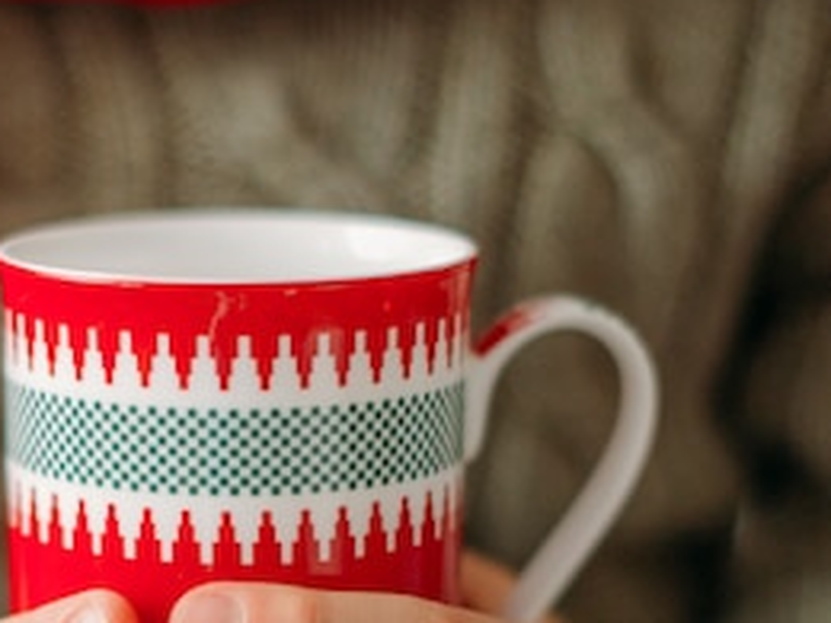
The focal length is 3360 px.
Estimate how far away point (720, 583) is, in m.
0.746
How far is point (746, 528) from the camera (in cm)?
72.9
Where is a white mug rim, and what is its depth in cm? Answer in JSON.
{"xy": [238, 238], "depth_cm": 61.9}
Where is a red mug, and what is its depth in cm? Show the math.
Location: (263, 439)
Opposite edges: (14, 567), (576, 298)
Span in the image = √((576 − 14)² + (567 − 298)²) = 623 px
Real span ≈ 10.0 cm
Distance = focal length × real span ÷ span in the image = 3360 × 10.0 ÷ 623 = 53.9 cm
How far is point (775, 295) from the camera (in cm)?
71.6
